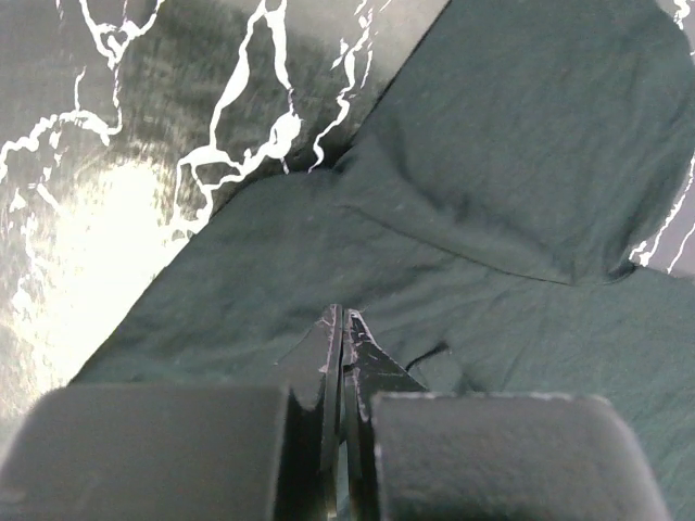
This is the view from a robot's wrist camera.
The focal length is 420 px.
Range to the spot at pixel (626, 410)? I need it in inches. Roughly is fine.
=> 13 in.
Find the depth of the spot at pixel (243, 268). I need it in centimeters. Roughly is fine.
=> 20 cm.
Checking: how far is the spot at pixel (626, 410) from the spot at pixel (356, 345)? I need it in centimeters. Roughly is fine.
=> 33 cm.
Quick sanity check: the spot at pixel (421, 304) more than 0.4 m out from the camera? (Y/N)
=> N.
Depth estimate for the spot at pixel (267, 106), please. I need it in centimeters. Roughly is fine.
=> 18 cm.
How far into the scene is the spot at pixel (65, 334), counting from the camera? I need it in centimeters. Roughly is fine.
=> 19 cm.
